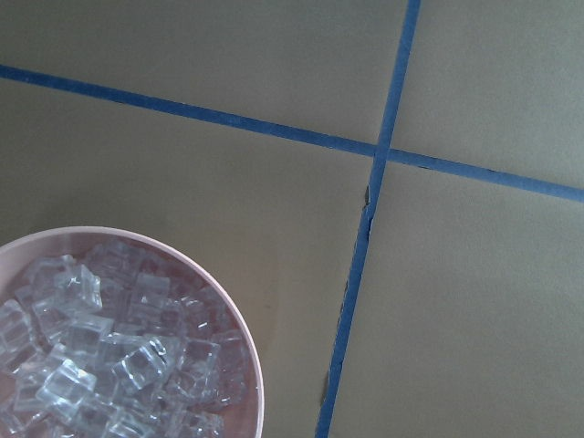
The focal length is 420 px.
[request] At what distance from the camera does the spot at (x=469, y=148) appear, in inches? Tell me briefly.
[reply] The camera sees the spot at (x=469, y=148) at a depth of 13.4 inches.
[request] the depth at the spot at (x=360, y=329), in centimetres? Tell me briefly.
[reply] In camera coordinates, the spot at (x=360, y=329) has a depth of 33.8 centimetres.
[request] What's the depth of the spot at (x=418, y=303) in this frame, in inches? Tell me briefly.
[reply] In this image, the depth of the spot at (x=418, y=303) is roughly 13.3 inches.
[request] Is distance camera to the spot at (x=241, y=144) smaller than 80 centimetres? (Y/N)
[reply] Y
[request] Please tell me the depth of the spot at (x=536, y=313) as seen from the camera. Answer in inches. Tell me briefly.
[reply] The spot at (x=536, y=313) appears at a camera distance of 13.4 inches.
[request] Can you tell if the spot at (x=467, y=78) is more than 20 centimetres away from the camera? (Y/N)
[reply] Y
